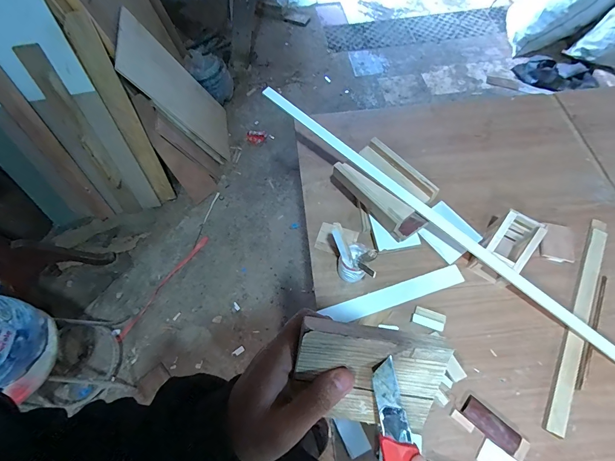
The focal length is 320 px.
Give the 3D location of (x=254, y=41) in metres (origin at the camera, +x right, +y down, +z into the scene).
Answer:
(-0.376, -1.328, 2.247)

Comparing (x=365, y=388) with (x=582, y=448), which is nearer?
(x=365, y=388)

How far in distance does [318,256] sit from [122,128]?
118.2 cm

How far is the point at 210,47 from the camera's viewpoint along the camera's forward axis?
2.245 meters

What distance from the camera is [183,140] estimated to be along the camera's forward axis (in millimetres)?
1563

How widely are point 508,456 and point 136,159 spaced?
5.548ft

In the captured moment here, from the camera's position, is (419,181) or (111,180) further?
(111,180)

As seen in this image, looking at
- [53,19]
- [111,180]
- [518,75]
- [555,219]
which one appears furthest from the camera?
[518,75]

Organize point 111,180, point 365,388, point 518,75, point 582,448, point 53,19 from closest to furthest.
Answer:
point 365,388 → point 582,448 → point 53,19 → point 111,180 → point 518,75

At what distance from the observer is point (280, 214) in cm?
169.0

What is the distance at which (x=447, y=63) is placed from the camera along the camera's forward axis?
2.203 metres

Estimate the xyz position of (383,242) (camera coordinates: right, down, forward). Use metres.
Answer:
(0.173, 0.028, 0.745)

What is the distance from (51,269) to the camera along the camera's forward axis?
1.504 meters

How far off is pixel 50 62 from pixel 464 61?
2320mm

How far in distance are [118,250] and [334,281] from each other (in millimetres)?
1347

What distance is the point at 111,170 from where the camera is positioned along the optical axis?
1.485 meters

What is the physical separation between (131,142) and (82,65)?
1.302ft

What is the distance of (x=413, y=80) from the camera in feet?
6.893

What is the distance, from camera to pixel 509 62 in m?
2.201

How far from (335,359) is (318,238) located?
22.15 inches

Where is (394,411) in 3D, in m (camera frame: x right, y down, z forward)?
(0.062, 0.130, 0.236)

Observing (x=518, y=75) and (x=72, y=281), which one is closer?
(x=72, y=281)

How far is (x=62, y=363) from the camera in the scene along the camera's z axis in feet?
4.409
